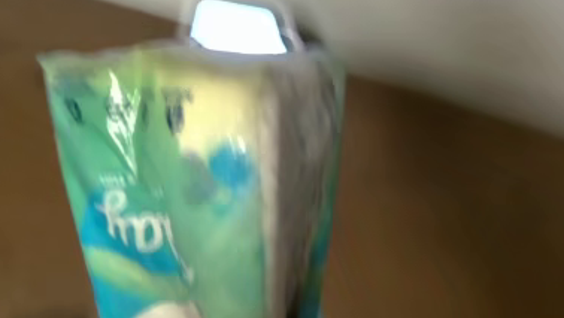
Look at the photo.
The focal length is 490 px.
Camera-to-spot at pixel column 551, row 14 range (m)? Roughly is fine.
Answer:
Its depth is about 0.34 meters.
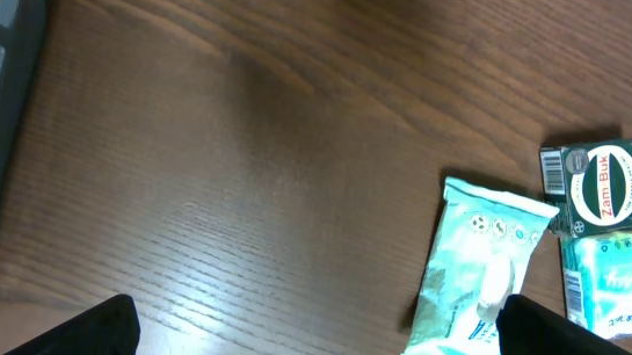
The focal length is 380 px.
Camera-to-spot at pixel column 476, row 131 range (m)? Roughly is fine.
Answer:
Its depth is about 0.27 meters.
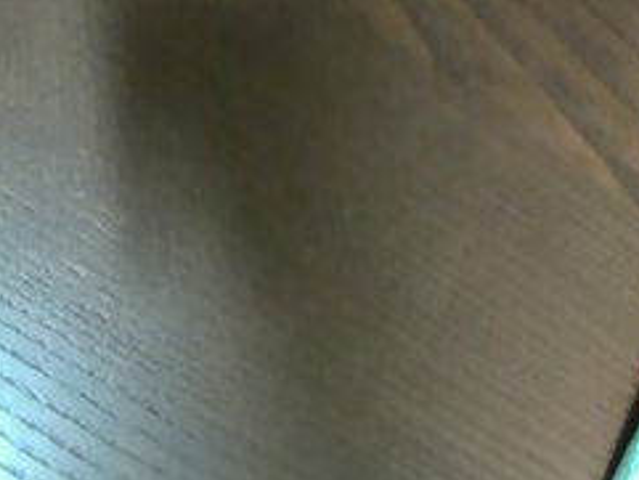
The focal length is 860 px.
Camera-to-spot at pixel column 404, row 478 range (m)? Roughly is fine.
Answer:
Its depth is about 0.25 meters.
